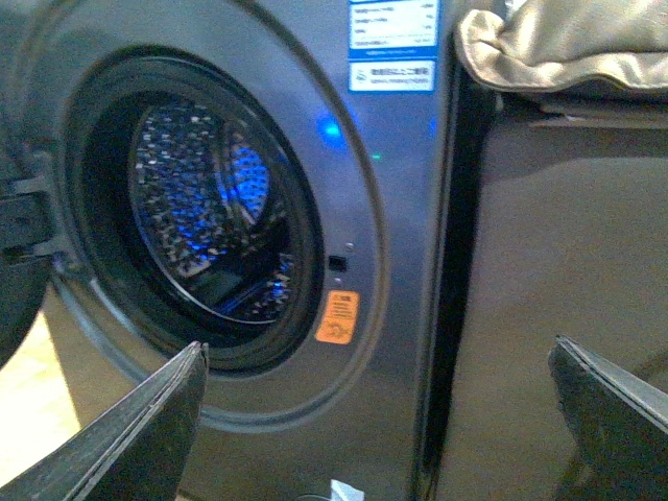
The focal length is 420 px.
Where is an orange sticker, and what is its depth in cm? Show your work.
Position in the image: (338, 316)
Opposite edges: (323, 314), (356, 320)
Size in pixels = sqrt((356 - 323)^2 + (320 - 314)^2) = 34 px
Actual size: about 3.4 cm
Distance = focal length * actual size / size in pixels = 420 * 3.4 / 34 = 42.0 cm
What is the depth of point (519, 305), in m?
0.347
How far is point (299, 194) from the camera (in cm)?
38.1
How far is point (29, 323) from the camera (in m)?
0.564
